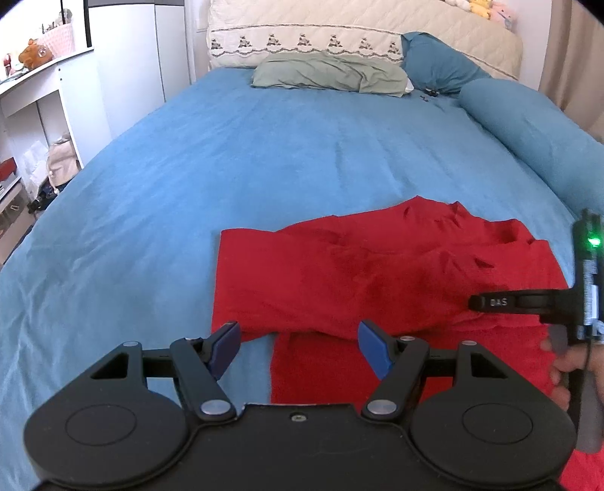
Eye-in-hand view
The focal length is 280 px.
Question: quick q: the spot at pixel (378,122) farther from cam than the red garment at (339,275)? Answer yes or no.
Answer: Yes

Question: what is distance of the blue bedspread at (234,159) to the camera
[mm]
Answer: 490 mm

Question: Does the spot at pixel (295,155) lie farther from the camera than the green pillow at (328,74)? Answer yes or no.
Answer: No

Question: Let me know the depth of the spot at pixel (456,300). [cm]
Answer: 27.1 cm

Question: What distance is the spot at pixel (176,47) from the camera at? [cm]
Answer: 105.0 cm

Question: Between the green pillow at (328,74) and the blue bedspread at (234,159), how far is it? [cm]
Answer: 71.8 cm

